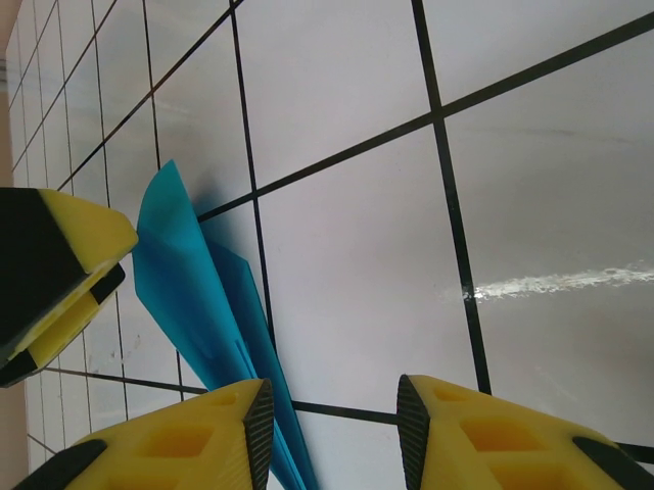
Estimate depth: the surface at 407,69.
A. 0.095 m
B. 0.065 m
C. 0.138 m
C

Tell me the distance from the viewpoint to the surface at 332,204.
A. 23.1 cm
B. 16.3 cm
B

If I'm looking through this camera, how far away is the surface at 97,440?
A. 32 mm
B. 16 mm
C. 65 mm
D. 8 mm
C

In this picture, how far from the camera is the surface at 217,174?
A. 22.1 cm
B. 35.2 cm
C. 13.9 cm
A

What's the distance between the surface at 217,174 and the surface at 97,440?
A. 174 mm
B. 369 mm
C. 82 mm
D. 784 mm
A

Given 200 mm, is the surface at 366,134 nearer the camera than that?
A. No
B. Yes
B

